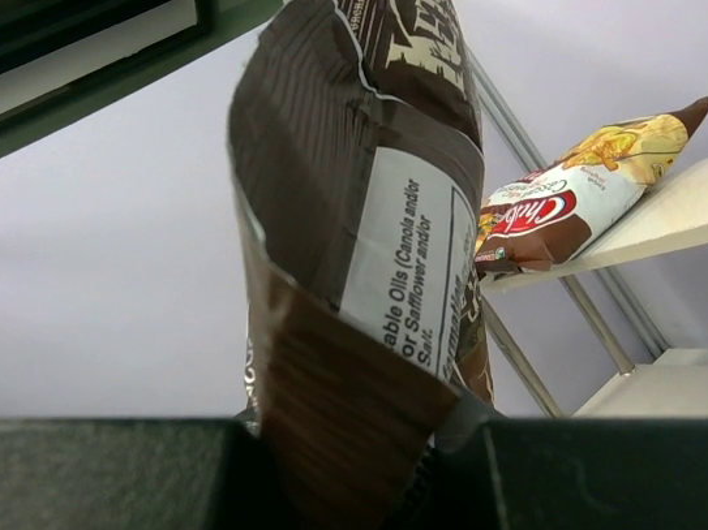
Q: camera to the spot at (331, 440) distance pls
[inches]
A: 2.6 in
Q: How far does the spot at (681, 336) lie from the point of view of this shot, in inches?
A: 35.9 in
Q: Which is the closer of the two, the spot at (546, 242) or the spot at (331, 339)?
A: The spot at (331, 339)
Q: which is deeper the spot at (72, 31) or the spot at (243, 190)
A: The spot at (72, 31)
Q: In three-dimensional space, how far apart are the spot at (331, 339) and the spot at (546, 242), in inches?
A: 18.5 in
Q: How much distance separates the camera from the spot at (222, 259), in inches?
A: 33.5 in
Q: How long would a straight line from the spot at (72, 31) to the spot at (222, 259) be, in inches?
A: 77.3 in
